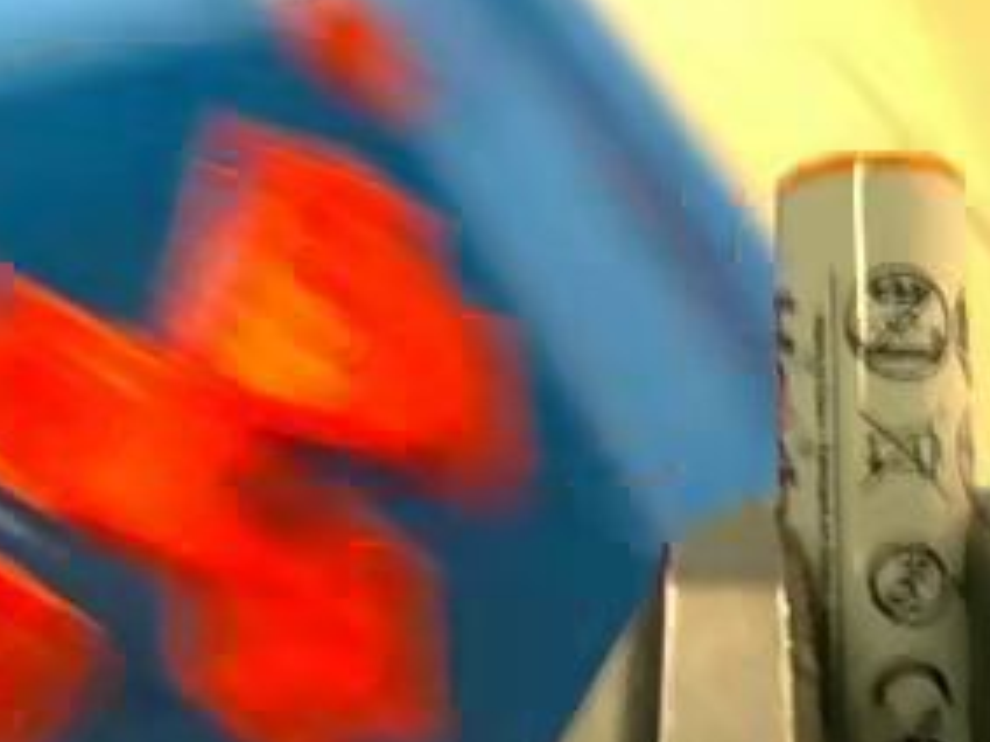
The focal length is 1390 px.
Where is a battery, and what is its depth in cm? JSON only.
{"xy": [876, 341], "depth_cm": 9.5}
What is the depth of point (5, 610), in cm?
19.5
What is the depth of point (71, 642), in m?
0.20
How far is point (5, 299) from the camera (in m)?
0.22
